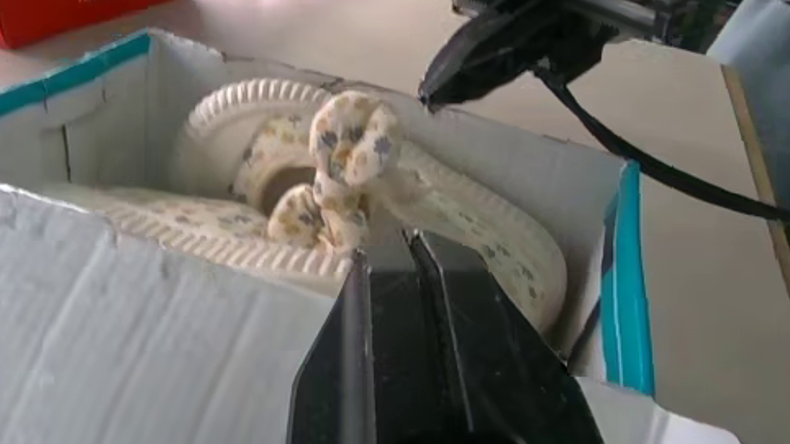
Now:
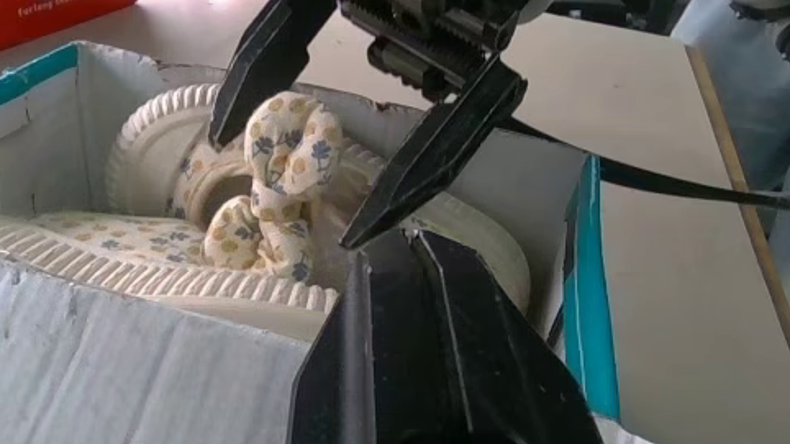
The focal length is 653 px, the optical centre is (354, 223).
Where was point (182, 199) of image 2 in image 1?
[243, 185]
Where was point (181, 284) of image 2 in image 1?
[253, 257]
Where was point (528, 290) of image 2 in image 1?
[564, 285]
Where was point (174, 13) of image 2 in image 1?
[222, 6]
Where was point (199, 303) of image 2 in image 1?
[274, 274]
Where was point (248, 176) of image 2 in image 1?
[310, 167]
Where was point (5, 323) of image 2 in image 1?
[103, 280]
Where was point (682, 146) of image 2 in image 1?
[713, 162]
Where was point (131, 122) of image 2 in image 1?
[198, 110]
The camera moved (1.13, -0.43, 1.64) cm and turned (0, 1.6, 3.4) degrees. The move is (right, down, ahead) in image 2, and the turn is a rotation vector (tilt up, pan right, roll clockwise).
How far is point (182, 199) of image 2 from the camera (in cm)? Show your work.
Match in image 1: (243, 185)
Lens distortion: small
Corrected for the turn = (243, 185) rotated by (0, -1.6, -3.4) degrees = (222, 192)
Parallax in x = 222 - 182 = 40 px
Pixels from centre = 222 - 354 = -132 px
Depth = (focal length * move right - pixels from centre * move ahead) / parallax = (653 * 1.13 - (-132) * 1.64) / 40 = (737.89 - (-216.48)) / 40 = 954.37 / 40 = 23.9 cm
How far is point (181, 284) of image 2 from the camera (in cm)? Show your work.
Match in image 1: (253, 257)
Lens distortion: small
Corrected for the turn = (253, 257) rotated by (0, -1.6, -3.4) degrees = (236, 264)
Parallax in x = 236 - 181 = 55 px
Pixels from centre = 236 - 354 = -118 px
Depth = (focal length * move right - pixels from centre * move ahead) / parallax = (653 * 1.13 - (-118) * 1.64) / 55 = (737.89 - (-193.52)) / 55 = 931.41 / 55 = 16.9 cm
